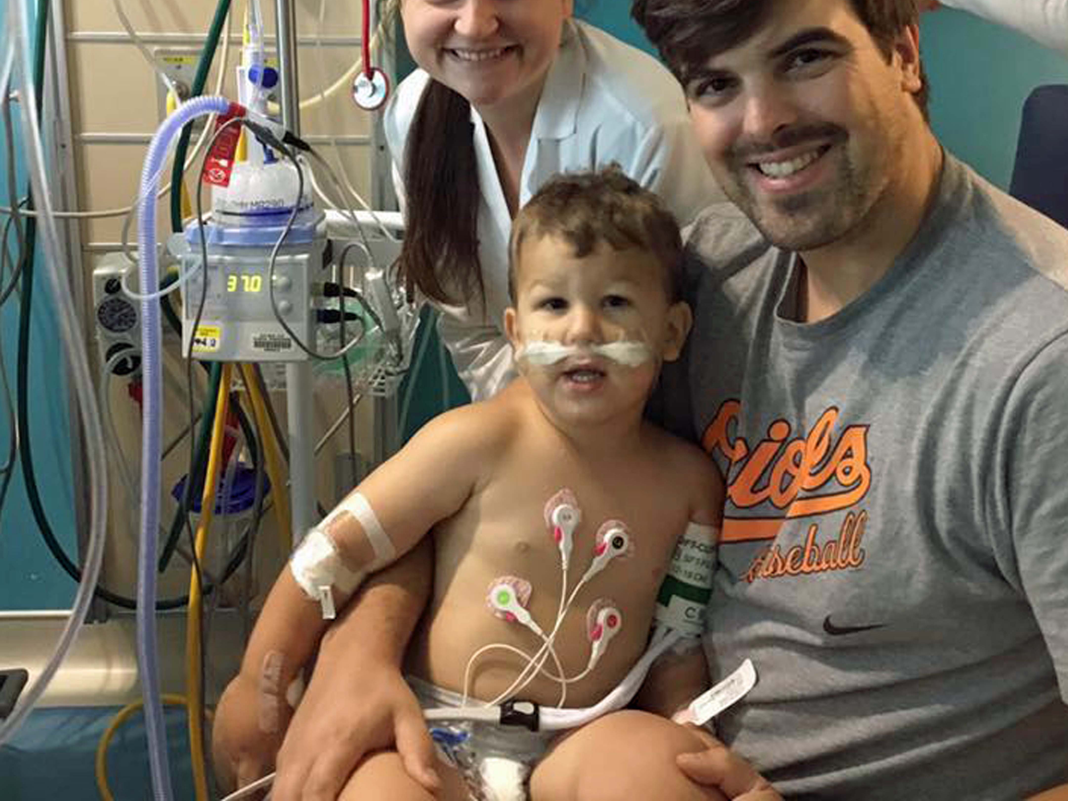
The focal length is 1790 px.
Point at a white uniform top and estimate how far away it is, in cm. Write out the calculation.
Pixel: (563, 138)
Endpoints: (441, 335), (652, 57)
Apparent size = sqrt((652 - 441)**2 + (335 - 57)**2) = 349 px
Actual size ~ 32.9 cm
Depth = focal length * actual size / apparent size = 1790 * 32.9 / 349 = 168.7 cm
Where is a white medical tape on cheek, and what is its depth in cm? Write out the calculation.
Pixel: (597, 348)
Endpoints: (515, 354), (650, 352)
Apparent size = sqrt((650 - 515)**2 + (354 - 352)**2) = 135 px
Actual size ~ 11.0 cm
Depth = focal length * actual size / apparent size = 1790 * 11.0 / 135 = 145.9 cm
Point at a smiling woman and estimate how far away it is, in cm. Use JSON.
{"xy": [509, 84], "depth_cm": 163.4}
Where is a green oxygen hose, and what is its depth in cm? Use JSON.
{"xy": [30, 237], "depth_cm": 199.8}
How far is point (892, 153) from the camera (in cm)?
133.6
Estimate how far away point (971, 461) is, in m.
1.277
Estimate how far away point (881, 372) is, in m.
1.336
